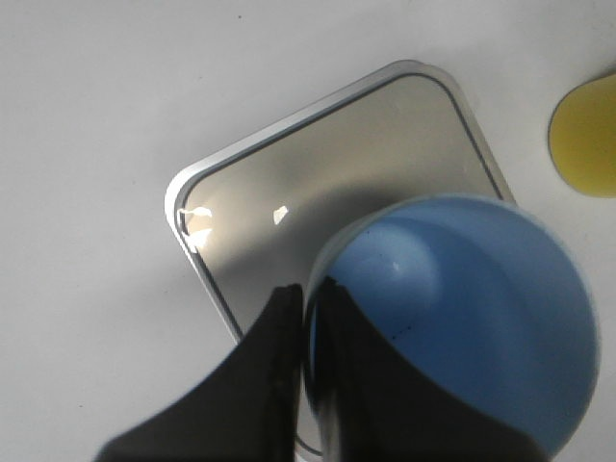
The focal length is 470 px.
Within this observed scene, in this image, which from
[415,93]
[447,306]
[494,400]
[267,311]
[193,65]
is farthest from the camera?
[193,65]

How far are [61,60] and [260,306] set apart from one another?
148 millimetres

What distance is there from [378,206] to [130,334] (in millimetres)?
134

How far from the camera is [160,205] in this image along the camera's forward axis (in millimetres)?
230

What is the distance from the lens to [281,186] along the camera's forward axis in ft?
0.657

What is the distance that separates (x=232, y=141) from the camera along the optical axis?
233 mm

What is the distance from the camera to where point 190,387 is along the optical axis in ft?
0.767

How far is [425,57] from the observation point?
245 millimetres

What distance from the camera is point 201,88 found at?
0.231m

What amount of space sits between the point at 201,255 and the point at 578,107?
0.657 feet

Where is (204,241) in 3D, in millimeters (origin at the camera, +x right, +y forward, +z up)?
(-44, 197, -13)

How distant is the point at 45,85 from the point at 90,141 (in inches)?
1.29

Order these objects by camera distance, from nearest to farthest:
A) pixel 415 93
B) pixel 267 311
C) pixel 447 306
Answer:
pixel 267 311 < pixel 447 306 < pixel 415 93

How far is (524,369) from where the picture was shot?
0.150 meters

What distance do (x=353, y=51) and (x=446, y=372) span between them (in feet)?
0.517

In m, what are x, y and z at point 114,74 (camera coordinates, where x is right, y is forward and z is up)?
(-0.093, 0.226, 0.064)

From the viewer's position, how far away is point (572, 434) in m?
0.130

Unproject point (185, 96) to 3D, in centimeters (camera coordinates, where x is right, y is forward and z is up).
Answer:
(-6.0, 23.0, 5.5)

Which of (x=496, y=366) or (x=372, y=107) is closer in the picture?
(x=496, y=366)

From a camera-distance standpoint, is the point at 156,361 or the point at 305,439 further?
the point at 156,361

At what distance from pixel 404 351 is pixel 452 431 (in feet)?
0.445

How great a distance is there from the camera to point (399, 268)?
199 mm
